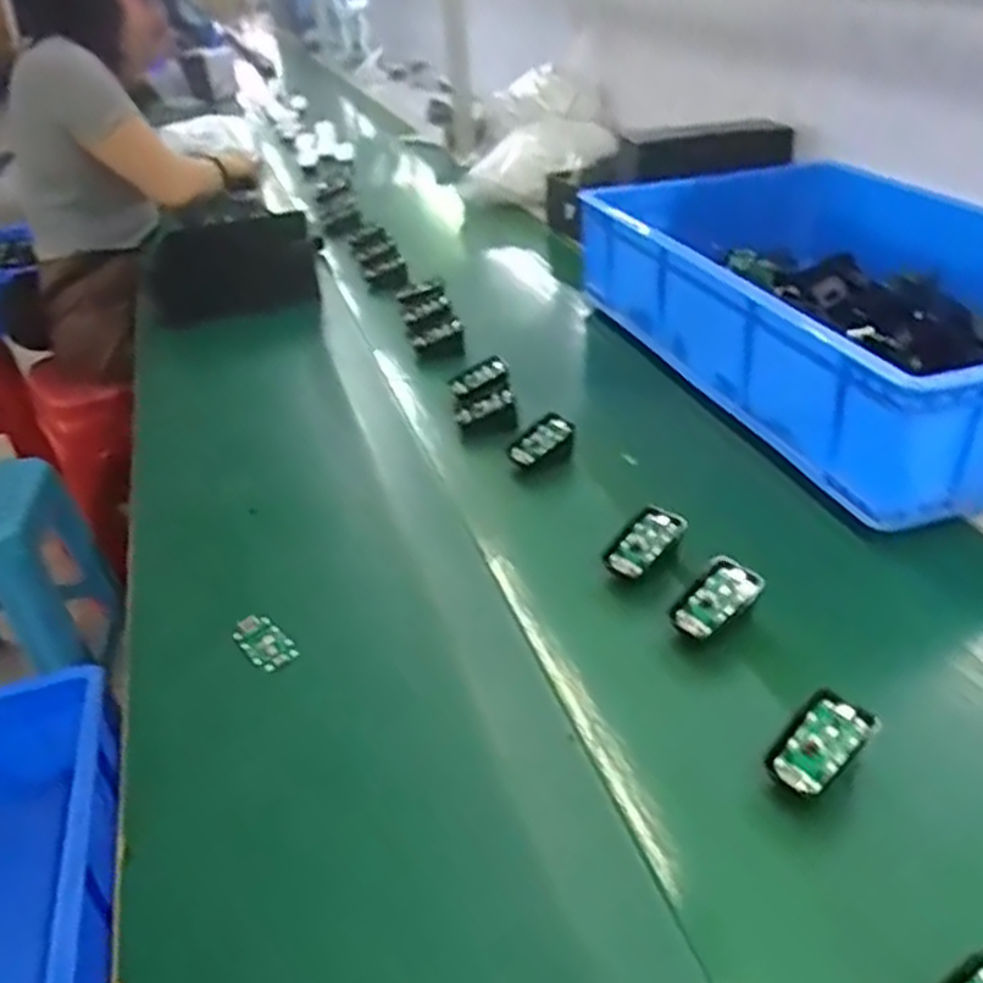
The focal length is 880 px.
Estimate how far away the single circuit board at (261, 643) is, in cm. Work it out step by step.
Edge pixels: (240, 620), (285, 666)
Actual span ≈ 5.1 cm
Span in the image = √((285 − 240)² + (666 − 620)²) = 64 px
Distance = focal length × actual span / span in the image = 880 × 5.1 / 64 = 70.1 cm
